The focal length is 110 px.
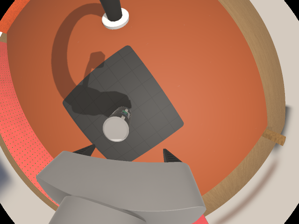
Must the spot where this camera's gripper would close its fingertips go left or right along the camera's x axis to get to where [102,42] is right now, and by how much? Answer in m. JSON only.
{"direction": "left", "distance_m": 0.115}

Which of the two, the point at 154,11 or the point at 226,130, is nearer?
the point at 154,11

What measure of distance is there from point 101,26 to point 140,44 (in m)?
0.159

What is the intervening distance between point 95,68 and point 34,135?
1.757ft

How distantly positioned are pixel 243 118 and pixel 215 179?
0.377 metres

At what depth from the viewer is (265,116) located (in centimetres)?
44.1

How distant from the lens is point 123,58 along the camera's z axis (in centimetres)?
29.5

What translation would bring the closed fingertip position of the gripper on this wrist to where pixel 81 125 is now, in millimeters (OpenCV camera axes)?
(-198, -9, 168)

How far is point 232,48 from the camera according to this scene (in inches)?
12.81

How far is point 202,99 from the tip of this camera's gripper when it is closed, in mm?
314

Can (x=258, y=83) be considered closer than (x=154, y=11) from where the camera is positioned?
No

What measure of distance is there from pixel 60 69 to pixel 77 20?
19.9 cm

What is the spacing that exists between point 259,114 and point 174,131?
1.920 ft

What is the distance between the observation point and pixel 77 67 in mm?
280

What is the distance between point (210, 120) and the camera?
37.3 cm

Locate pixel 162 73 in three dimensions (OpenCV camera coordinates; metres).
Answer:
(0.041, -0.120, 0.319)

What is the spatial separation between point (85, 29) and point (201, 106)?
1.625 ft

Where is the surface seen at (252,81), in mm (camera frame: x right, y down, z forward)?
(532, -159, 370)

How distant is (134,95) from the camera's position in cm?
32.1

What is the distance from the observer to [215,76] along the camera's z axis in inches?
13.43

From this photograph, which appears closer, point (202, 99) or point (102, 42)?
point (102, 42)

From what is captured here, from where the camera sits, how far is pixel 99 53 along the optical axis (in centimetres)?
28.2

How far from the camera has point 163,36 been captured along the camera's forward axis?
0.293m

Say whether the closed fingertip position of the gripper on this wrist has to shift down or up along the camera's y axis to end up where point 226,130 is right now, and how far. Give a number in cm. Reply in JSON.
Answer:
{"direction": "down", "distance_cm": 2.8}

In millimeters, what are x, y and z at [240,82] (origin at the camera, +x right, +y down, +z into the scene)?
(413, -133, 361)
